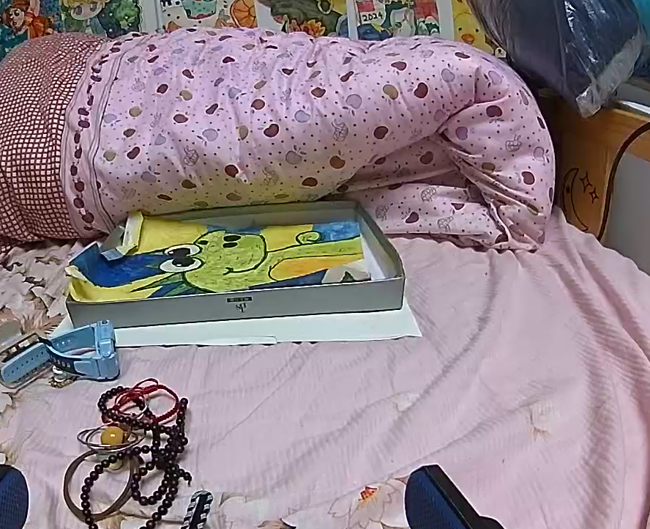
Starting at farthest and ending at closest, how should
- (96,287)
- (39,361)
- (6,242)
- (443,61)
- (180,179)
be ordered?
1. (6,242)
2. (180,179)
3. (443,61)
4. (96,287)
5. (39,361)

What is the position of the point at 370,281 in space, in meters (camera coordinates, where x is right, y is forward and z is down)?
(0.043, 0.431, 0.016)

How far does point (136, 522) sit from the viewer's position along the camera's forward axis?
0.216 meters

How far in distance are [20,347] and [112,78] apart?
0.470 m

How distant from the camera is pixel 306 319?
437mm

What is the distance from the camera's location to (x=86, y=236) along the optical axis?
2.041ft

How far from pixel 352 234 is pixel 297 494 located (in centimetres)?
41.7

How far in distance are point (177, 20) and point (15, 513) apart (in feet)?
4.355

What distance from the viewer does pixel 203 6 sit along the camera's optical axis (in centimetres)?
110.7

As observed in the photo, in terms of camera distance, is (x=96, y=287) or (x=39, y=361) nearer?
(x=39, y=361)

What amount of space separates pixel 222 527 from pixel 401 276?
29.2 centimetres

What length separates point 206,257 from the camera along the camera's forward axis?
56.4 centimetres

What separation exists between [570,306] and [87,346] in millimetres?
475

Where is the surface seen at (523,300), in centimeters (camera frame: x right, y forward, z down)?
(20.5, 42.9, 2.8)

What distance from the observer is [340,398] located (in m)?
0.327

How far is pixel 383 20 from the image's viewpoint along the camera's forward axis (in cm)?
118.9

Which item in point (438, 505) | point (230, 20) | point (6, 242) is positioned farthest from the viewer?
point (230, 20)

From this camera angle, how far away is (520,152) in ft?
1.779

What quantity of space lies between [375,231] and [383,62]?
0.731 ft

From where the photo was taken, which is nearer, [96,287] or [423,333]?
[423,333]

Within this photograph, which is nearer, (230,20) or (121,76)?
(121,76)

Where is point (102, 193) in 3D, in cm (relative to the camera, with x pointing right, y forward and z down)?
(-29.8, 56.2, -10.7)

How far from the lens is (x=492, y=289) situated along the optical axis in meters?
0.455
